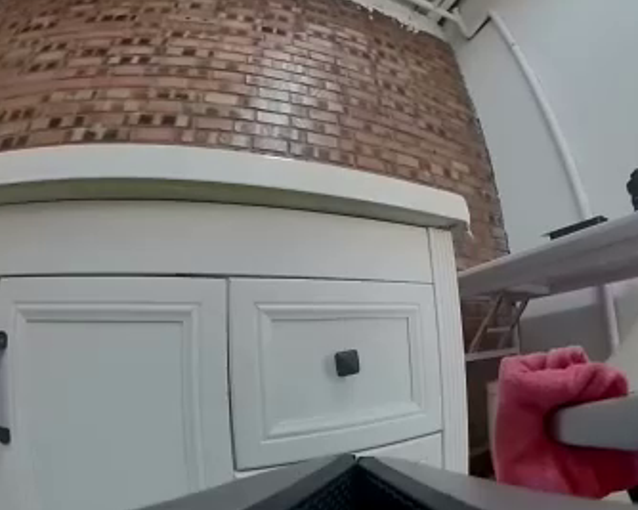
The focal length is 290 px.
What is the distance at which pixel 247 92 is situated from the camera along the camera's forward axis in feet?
3.283

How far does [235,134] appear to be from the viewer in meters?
0.934

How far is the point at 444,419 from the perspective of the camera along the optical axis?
1.152ft

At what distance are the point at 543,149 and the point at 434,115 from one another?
0.522 meters

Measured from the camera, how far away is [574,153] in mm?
931

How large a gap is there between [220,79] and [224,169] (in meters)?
0.883

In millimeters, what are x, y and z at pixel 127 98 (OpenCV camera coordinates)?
(-640, -545, 861)

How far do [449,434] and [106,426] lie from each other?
0.455m

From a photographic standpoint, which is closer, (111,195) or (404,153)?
(111,195)

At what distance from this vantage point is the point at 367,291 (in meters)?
0.382

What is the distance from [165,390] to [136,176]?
0.238 meters

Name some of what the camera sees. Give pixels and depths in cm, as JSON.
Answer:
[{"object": "pink cloth", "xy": [552, 419], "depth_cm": 11.7}, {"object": "black knob", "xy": [346, 365], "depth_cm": 32.6}]

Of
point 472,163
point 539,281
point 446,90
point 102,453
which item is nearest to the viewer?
point 102,453

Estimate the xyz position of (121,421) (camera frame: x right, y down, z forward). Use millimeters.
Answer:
(-224, 171, 252)

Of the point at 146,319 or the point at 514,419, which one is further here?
the point at 146,319

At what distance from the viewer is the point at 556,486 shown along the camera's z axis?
0.098 meters

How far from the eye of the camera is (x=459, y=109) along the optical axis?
1377 millimetres

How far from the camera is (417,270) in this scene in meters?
0.416
